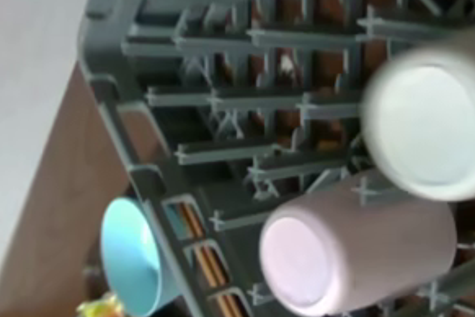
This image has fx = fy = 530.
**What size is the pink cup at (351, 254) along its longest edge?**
0.100 m

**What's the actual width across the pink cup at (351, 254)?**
0.059 m

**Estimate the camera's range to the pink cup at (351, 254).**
0.236 m

